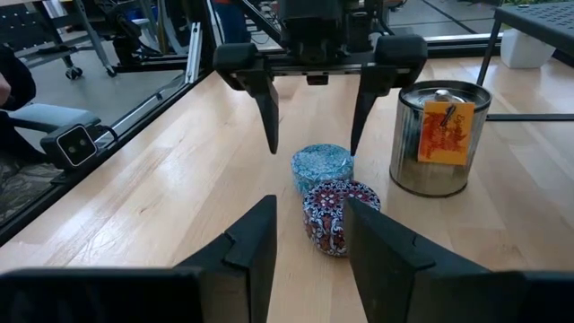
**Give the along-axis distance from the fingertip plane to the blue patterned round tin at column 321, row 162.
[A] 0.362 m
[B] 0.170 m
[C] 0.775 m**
B

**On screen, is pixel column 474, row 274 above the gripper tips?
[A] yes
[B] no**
B

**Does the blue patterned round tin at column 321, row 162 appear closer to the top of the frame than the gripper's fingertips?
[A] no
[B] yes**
B

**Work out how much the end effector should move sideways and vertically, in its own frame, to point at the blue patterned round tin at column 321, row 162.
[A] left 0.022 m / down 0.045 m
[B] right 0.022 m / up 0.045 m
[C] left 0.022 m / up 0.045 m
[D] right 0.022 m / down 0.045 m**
D

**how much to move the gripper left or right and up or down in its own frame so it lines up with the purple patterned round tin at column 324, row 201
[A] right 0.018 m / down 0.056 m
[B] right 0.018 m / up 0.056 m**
A

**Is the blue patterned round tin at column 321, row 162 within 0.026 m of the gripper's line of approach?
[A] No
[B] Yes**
A

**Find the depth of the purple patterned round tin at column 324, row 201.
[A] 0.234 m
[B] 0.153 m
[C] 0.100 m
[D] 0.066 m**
A

